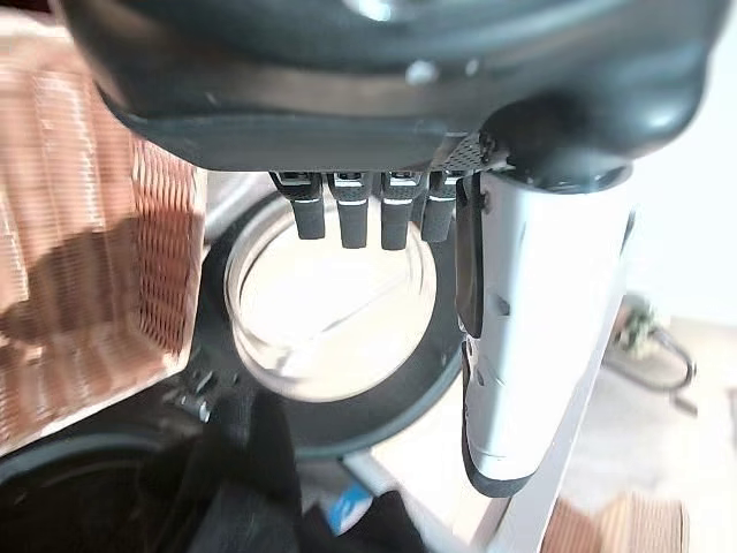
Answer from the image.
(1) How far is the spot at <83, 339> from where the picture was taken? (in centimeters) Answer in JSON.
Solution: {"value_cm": 41}
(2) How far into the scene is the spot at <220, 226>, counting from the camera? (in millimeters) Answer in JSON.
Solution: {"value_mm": 509}
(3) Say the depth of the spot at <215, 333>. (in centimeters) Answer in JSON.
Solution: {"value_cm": 49}
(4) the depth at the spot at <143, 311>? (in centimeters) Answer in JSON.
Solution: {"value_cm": 46}
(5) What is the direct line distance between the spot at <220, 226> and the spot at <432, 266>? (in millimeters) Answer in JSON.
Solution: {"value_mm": 292}
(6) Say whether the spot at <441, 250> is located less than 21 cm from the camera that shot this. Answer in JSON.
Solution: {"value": false}
